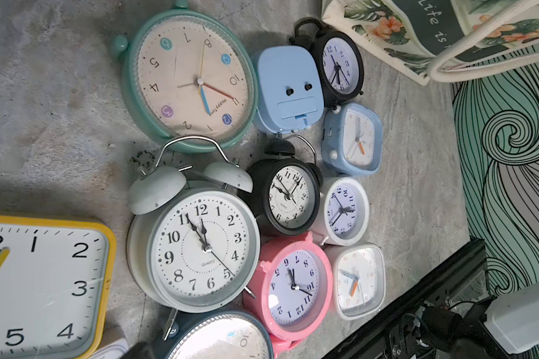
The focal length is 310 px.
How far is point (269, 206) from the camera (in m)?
0.32
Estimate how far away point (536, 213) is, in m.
0.67
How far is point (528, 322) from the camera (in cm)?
38.1
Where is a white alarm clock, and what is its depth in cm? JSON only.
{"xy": [194, 236], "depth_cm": 27.4}
